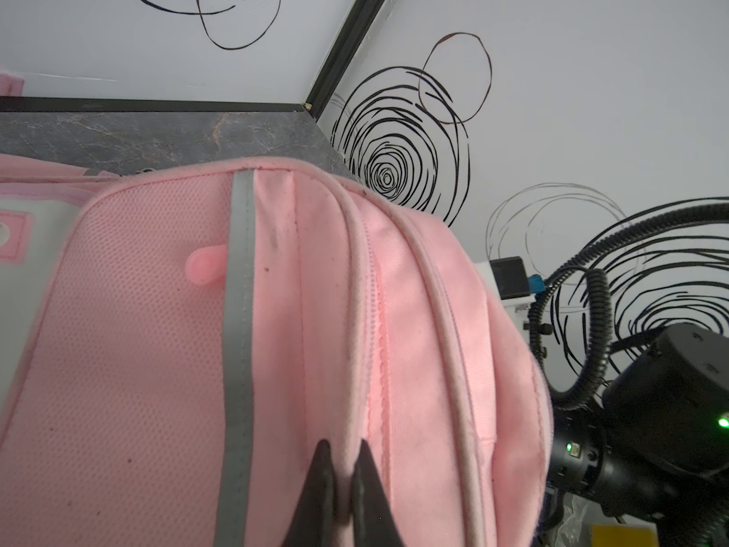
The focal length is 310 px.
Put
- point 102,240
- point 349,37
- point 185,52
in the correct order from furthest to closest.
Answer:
point 349,37 → point 185,52 → point 102,240

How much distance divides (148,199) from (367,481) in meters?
0.164

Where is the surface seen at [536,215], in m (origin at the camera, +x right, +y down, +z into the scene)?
(0.268, -0.084, 0.500)

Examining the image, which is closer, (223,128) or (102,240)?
(102,240)

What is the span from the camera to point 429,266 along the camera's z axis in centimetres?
13.7

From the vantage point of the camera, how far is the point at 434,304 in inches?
5.26

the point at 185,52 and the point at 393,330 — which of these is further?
the point at 185,52

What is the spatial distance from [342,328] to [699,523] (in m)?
0.244

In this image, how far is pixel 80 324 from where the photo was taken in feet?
0.445

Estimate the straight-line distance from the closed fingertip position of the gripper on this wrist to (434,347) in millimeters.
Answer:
59

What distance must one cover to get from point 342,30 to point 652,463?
2.151 feet

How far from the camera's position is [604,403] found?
0.210m

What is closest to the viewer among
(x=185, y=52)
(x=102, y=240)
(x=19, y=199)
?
(x=102, y=240)

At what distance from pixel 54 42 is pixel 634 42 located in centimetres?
65.0

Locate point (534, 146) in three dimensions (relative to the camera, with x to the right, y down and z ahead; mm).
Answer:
(251, -176, 475)

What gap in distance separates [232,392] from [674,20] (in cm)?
56.0

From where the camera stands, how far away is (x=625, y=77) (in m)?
0.402

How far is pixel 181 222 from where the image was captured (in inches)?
5.96

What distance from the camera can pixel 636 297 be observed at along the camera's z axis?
1.526ft

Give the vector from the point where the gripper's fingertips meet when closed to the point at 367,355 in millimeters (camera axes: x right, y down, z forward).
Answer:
(8, -27, 5)

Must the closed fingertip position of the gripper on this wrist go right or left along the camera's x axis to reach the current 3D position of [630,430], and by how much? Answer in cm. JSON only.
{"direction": "right", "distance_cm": 16.5}

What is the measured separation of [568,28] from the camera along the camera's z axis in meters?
0.416

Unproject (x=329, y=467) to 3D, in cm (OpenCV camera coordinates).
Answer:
(-0.9, 4.7, 7.7)

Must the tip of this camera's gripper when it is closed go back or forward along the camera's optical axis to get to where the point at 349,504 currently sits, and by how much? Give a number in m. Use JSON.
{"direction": "back", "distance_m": 0.020}

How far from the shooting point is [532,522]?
0.520ft

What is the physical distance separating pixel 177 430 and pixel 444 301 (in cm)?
12.6
